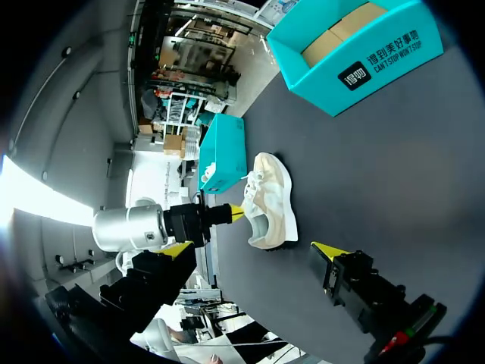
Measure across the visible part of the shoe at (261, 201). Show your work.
Physical span ≈ 12.4 cm
Edge pixels: (243, 203), (289, 198)
Apparent span = √((289 − 243)² + (203 − 198)²) = 46 px
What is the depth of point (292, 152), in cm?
43.3
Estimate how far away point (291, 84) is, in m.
0.24
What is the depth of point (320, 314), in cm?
28.0
